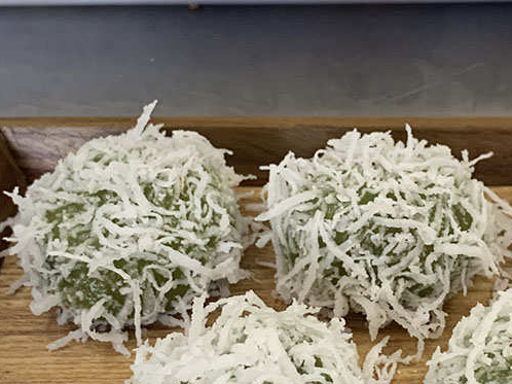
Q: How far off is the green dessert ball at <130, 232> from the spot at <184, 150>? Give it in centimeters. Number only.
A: 2.5
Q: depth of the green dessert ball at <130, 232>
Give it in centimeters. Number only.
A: 34.2
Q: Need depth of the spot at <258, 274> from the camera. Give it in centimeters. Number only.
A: 37.0
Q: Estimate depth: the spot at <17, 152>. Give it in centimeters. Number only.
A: 38.4
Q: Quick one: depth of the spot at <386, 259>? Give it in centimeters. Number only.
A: 34.2
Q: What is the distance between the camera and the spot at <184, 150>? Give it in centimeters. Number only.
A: 35.6
